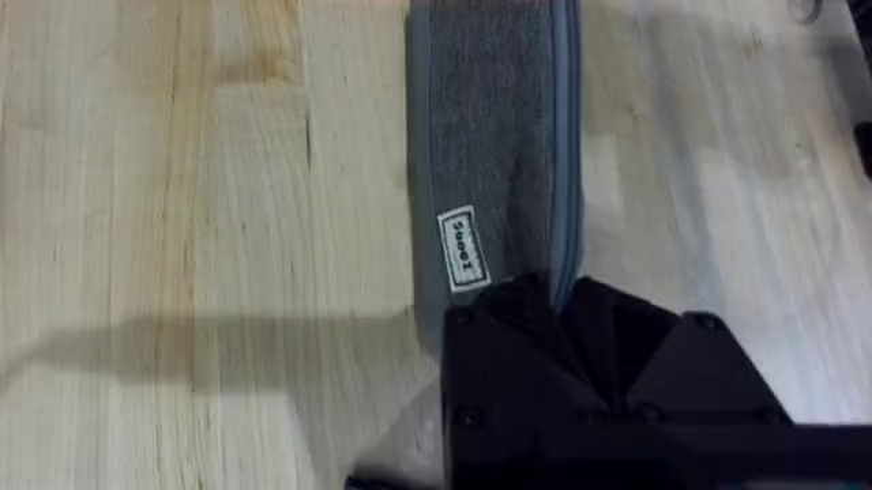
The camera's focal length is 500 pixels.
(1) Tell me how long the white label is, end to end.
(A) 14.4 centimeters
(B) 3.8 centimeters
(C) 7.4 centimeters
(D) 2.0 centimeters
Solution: (B) 3.8 centimeters
